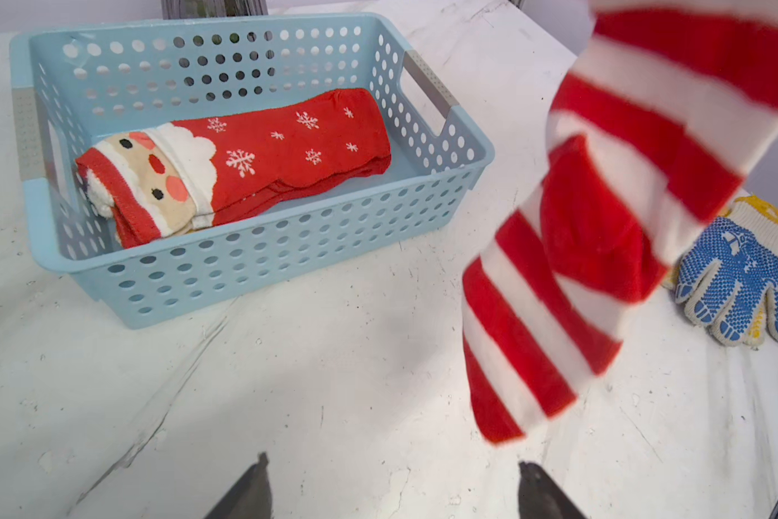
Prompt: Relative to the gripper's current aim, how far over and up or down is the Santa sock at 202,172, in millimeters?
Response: The offset is 149 mm to the left and 22 mm up.

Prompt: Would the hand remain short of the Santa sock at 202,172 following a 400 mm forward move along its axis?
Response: nope

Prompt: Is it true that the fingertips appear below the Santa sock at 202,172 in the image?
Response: Yep.

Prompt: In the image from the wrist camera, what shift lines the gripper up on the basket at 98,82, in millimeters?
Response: Go 241 mm to the left and 79 mm up.

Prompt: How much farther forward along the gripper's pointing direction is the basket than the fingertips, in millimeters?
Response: Close to 269 mm.

